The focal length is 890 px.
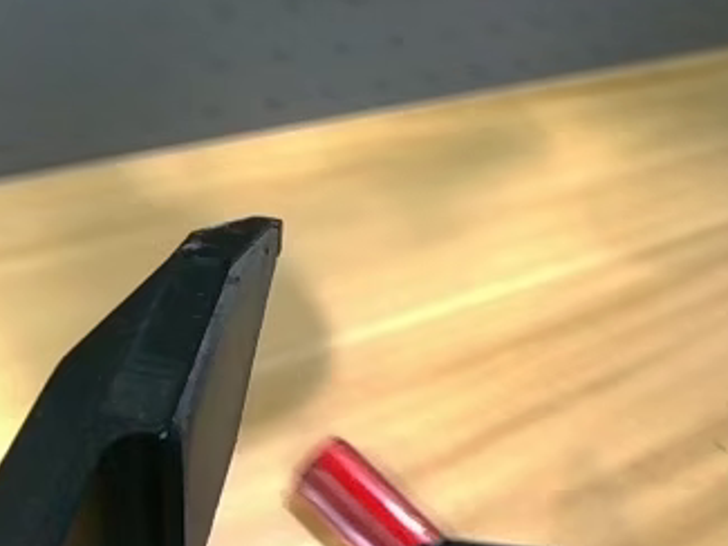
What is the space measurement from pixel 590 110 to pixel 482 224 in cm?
10.3

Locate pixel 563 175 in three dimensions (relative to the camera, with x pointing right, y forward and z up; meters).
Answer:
(0.089, 0.391, 0.044)

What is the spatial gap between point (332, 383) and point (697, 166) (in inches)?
8.68

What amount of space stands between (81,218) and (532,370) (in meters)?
0.173

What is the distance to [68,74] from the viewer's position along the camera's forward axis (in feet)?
0.962

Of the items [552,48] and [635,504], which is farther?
[552,48]

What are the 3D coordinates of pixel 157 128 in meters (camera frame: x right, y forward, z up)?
(-0.075, 0.330, 0.053)

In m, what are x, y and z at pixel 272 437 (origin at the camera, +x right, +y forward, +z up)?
(-0.029, 0.292, -0.053)

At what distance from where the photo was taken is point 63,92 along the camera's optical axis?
298mm

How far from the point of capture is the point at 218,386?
0.098m

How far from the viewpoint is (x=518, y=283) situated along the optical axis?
0.349m

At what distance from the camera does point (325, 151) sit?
14.58 inches

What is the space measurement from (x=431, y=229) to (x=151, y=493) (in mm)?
279

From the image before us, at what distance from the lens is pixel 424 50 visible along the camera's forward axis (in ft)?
1.181

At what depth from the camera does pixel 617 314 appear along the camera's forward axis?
0.349m

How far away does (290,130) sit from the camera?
364mm

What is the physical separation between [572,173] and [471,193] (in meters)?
0.054

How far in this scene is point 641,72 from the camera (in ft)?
1.465

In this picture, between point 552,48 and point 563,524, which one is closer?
point 563,524

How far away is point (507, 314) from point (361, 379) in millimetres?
66
